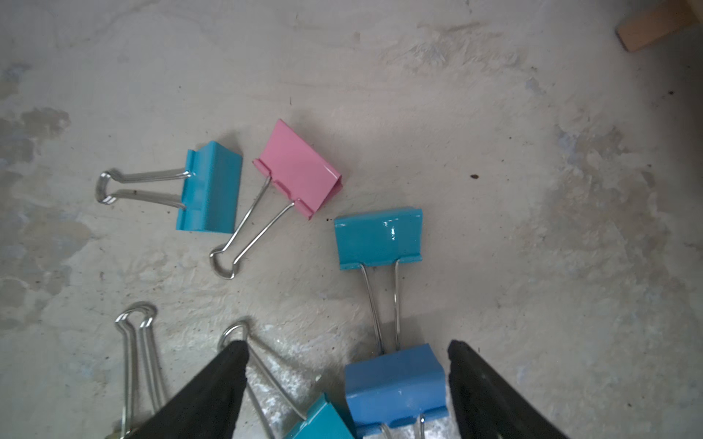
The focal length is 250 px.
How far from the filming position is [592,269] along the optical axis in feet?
0.51

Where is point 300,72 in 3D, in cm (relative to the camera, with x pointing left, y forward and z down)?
(3.4, 18.1, -10.0)

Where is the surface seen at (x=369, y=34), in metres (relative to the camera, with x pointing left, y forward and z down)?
(-0.016, 0.184, -0.128)

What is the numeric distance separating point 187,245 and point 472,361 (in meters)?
0.17

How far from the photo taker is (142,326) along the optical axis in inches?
6.26

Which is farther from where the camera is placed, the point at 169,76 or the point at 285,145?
the point at 169,76

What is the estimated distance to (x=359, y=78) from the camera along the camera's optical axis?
0.18 meters

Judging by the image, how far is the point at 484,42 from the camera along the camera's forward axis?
0.18m

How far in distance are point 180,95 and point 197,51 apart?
3.5cm

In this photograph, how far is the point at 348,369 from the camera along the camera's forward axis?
0.14 metres

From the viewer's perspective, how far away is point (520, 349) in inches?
5.95

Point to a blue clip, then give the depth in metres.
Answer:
(394,380), 0.127 metres

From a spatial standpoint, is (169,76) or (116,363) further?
(169,76)

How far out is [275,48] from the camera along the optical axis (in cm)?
18.5

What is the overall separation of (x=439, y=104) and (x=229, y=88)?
6.01 inches

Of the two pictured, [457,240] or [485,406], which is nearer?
[485,406]

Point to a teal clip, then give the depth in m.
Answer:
[378,237], 0.147 m

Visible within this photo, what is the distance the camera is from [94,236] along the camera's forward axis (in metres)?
0.17

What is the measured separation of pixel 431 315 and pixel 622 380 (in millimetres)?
116
